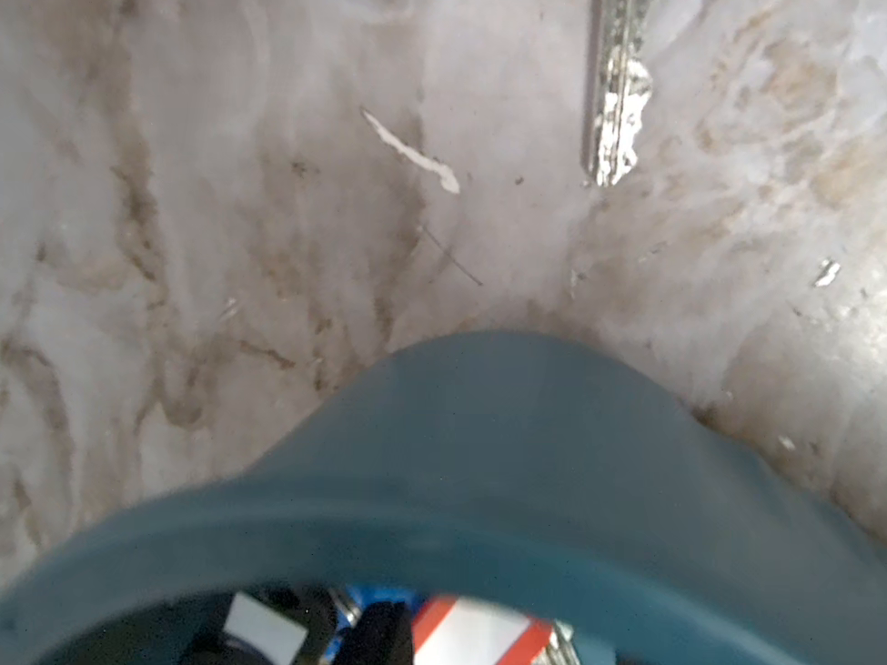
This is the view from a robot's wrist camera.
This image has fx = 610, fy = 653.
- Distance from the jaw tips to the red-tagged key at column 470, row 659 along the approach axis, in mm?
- 10 millimeters.
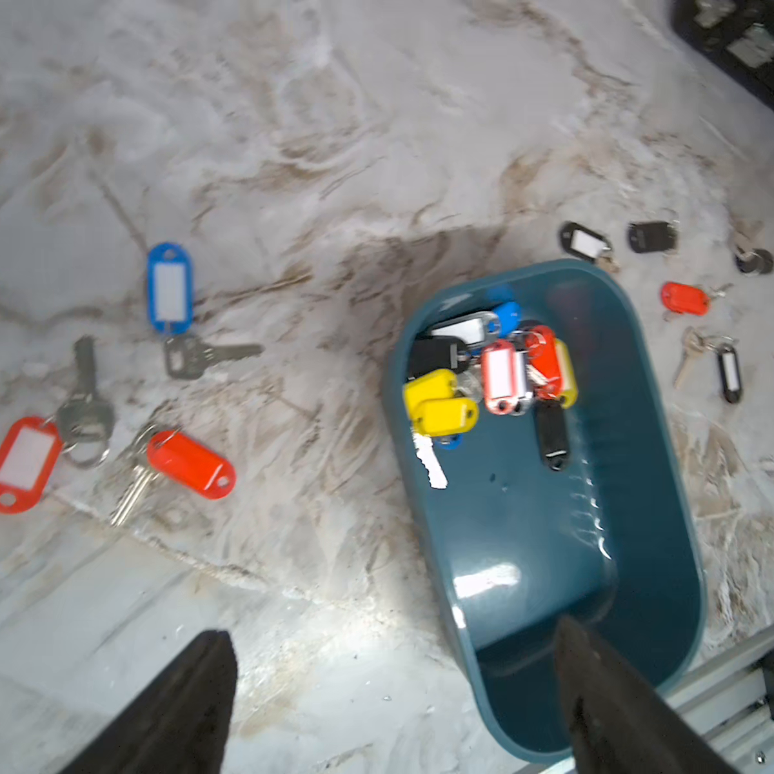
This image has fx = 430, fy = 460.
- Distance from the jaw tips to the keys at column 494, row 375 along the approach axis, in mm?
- 199 millimeters.
